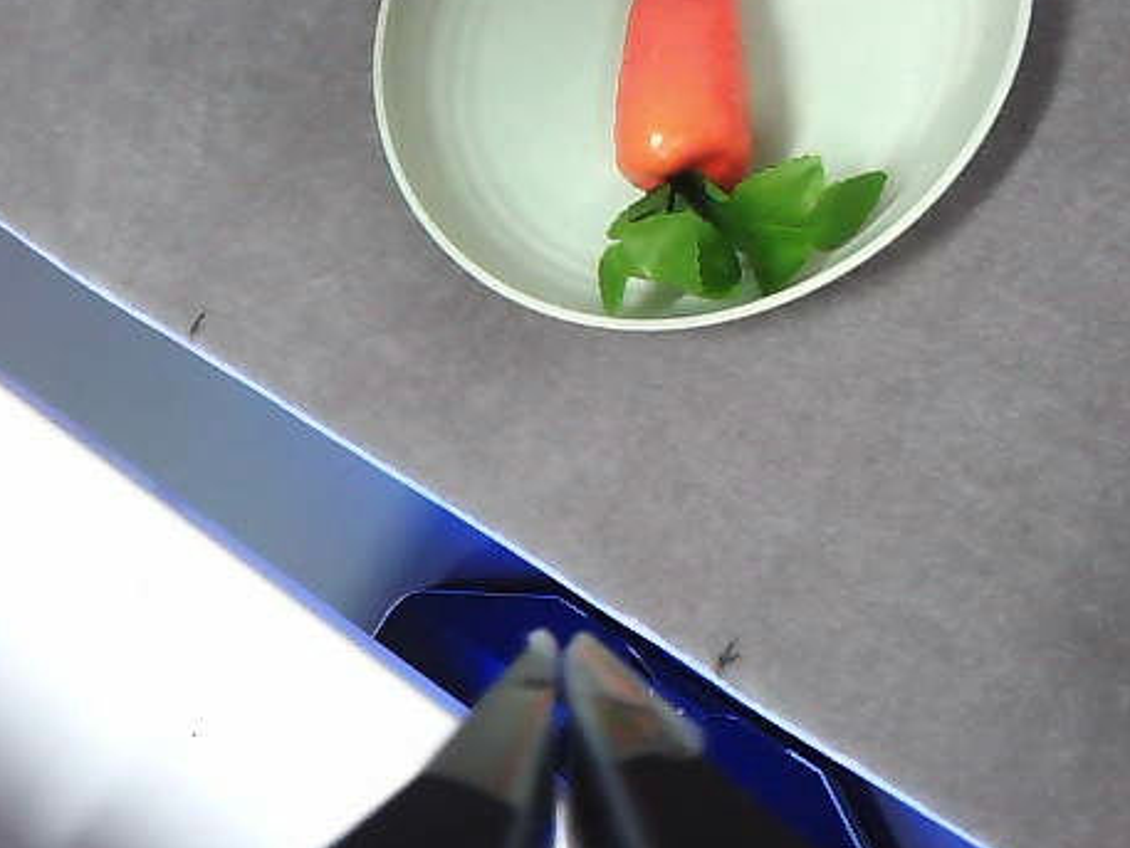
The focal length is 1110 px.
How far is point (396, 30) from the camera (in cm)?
36.7
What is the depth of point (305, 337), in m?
0.379
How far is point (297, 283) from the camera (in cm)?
38.4
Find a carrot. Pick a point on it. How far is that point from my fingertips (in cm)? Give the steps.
Where the fingertips would meet: pixel (562, 671), depth ≈ 13.4 cm
Carrot: pixel (683, 63), depth ≈ 31.3 cm
Ahead = object depth - fingertip depth = 31.3 - 13.4 = 17.9 cm
Right of the fingertips ≈ 3.4 cm
Down from the fingertips ≈ -13.6 cm
Distance = sqrt(ahead^2 + right^2 + down^2) = sqrt(17.9^2 + 3.4^2 + (-13.6)^2) = 22.7 cm
